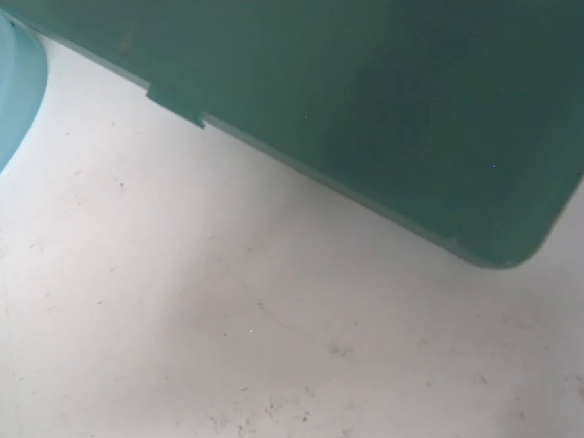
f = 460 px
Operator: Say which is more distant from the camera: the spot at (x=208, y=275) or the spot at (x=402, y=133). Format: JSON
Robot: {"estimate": "spot at (x=208, y=275)"}
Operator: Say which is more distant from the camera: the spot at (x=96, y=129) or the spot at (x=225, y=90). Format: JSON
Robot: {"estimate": "spot at (x=96, y=129)"}
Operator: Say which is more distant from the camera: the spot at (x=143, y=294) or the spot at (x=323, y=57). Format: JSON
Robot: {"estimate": "spot at (x=143, y=294)"}
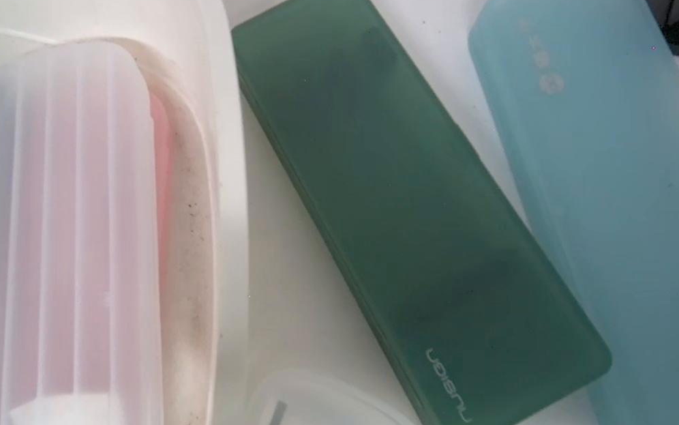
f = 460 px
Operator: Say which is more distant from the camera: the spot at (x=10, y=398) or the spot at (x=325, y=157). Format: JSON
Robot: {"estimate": "spot at (x=325, y=157)"}
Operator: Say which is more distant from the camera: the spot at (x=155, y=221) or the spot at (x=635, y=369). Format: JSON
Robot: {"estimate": "spot at (x=635, y=369)"}
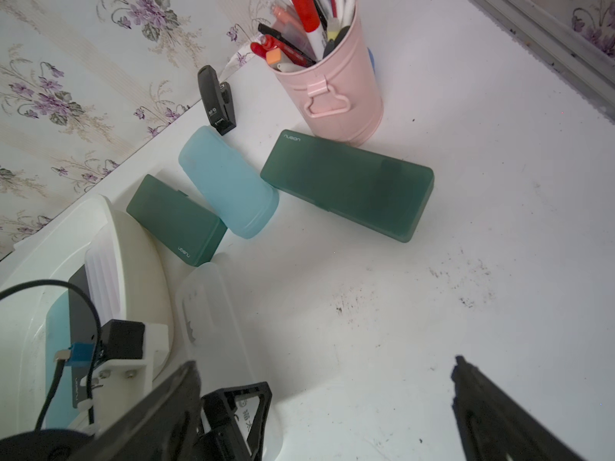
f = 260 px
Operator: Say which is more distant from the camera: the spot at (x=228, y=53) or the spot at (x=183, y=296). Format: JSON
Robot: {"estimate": "spot at (x=228, y=53)"}
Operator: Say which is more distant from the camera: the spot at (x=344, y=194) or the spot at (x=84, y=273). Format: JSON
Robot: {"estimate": "spot at (x=84, y=273)"}
